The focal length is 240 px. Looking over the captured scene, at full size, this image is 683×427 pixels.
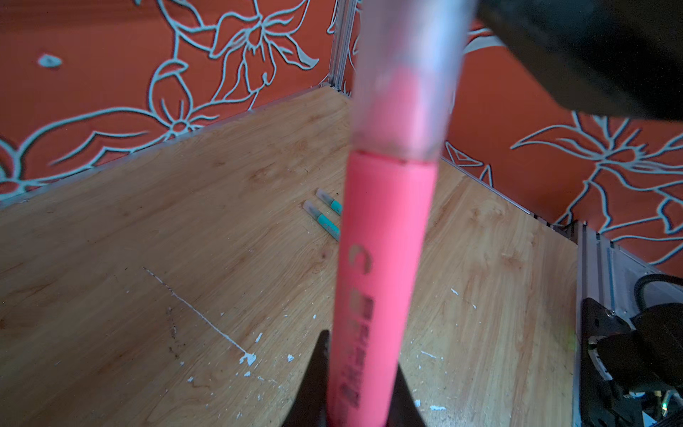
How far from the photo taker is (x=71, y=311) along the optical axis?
0.261 metres

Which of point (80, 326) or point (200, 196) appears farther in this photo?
point (200, 196)

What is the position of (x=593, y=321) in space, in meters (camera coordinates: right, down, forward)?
(0.399, 0.176, 0.388)

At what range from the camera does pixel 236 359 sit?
0.266 meters

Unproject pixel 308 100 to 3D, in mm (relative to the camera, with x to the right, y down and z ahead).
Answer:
(-102, -254, 624)

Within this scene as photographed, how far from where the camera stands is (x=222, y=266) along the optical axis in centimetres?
32.4

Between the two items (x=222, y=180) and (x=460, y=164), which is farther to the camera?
(x=460, y=164)

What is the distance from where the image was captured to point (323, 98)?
647 mm

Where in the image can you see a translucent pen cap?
[407, 74]

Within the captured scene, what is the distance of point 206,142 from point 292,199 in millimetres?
205

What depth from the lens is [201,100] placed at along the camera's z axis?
0.473m

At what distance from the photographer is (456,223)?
0.467 meters

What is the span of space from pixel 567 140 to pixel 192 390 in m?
0.736

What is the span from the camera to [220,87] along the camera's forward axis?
49.1 centimetres

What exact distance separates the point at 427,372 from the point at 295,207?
29.0 centimetres

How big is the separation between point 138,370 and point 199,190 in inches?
9.17

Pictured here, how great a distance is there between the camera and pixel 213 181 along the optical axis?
405 millimetres

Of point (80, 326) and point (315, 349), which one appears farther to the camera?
point (80, 326)
